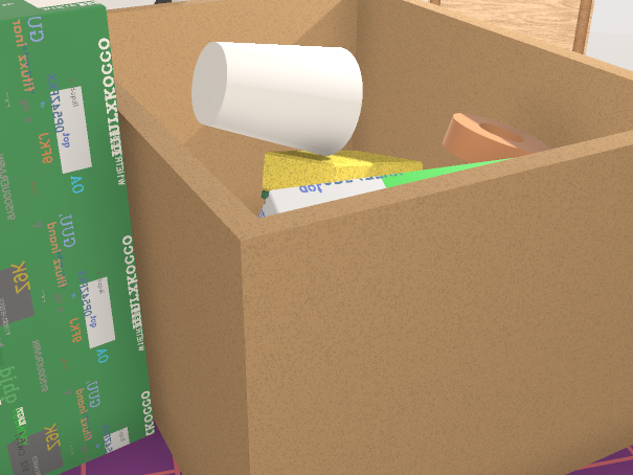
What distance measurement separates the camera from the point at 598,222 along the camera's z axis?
0.41 meters

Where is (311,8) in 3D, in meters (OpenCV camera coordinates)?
(-0.005, -0.203, 0.714)

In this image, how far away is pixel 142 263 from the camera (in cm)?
46.5

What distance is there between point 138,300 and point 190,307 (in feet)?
0.32

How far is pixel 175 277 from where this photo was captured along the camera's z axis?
40.8 centimetres

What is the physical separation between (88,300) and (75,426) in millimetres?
87

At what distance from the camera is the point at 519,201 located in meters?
0.38

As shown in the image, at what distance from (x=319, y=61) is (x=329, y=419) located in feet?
0.84

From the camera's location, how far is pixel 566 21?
209.2 cm

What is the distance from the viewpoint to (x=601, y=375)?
474 millimetres

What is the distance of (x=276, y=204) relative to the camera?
1.347 feet

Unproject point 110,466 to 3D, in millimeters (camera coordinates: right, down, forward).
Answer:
(-130, 144, 503)

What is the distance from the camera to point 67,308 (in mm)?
451

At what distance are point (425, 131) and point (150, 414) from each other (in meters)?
0.33

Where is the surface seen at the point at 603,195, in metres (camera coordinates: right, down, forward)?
(0.141, -0.021, 0.403)

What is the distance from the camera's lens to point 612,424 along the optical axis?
50.5cm
